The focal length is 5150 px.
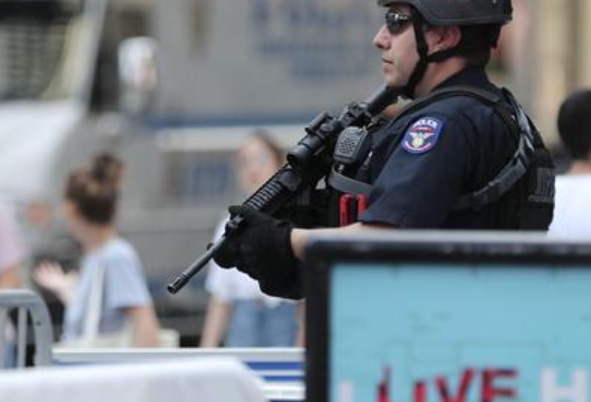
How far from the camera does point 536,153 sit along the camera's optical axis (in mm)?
10672

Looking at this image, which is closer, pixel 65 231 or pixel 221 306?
pixel 221 306

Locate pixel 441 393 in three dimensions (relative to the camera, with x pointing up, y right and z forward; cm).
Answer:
(-29, 22, 766)

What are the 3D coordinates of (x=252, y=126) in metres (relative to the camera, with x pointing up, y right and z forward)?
(0.53, -0.31, 37.00)

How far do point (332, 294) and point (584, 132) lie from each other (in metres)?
9.22

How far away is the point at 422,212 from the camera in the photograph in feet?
33.2

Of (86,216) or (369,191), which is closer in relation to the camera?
(369,191)

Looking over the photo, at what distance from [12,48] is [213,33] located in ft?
9.34

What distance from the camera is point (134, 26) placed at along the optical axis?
114 ft

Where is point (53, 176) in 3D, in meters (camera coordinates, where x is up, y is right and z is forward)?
(0.16, -1.52, 32.38)

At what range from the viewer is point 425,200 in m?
10.1

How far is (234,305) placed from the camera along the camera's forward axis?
75.4ft

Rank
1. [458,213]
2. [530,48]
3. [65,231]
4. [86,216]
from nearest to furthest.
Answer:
[458,213] → [86,216] → [65,231] → [530,48]

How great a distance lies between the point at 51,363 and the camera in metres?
13.0

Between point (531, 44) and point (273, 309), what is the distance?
75.4 feet

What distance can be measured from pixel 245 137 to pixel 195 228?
5.48 feet

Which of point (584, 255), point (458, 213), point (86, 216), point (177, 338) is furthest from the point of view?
point (177, 338)

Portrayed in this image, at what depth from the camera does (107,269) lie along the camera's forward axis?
20753 mm

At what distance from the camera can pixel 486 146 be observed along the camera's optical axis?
1041 cm

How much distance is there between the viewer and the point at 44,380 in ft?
25.6

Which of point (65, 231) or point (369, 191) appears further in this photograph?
point (65, 231)

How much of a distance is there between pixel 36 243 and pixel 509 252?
24.2 metres

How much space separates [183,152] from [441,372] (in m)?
27.3
